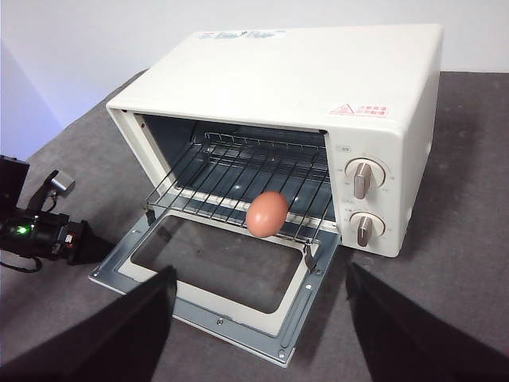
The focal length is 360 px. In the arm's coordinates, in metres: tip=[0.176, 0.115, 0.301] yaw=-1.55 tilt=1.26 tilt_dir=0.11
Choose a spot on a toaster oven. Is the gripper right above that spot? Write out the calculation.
Toaster oven: at (318, 72)
Where the gripper would land: below the image
Gap right in the image ≈ 0.046 m
Gap up in the image ≈ 0.304 m
Image right, in the arm's axes = (cos(yaw), sin(yaw)) = (cos(-1.55), sin(-1.55)) = (0.021, -1.000)
Image up, in the arm's axes = (-sin(yaw), cos(yaw)) = (1.000, 0.021)
Move = gap right × image right + gap up × image up = 0.046 × (0.021, -1.000) + 0.304 × (1.000, 0.021) = (0.305, -0.040) m
Goal = tip + move = (0.176, 0.115) + (0.305, -0.040) = (0.481, 0.075) m
Distance to move = √(0.305² + (-0.040)²) = 0.308 m
Lined up (within 0.02 m)? 0.308 ≥ 0.02, so no
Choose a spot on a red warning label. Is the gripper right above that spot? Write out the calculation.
Red warning label: at (364, 110)
Where the gripper would land: below the image
Gap right in the image ≈ 0.075 m
Gap up in the image ≈ 0.215 m
Image right, in the arm's axes = (cos(yaw), sin(yaw)) = (cos(-1.55), sin(-1.55)) = (0.021, -1.000)
Image up, in the arm's axes = (-sin(yaw), cos(yaw)) = (1.000, 0.021)
Move = gap right × image right + gap up × image up = 0.075 × (0.021, -1.000) + 0.215 × (1.000, 0.021) = (0.217, -0.070) m
Goal = tip + move = (0.176, 0.115) + (0.217, -0.070) = (0.393, 0.045) m
Distance to move = √(0.217² + (-0.070)²) = 0.228 m
Lined up (within 0.02 m)? 0.228 ≥ 0.02, so no
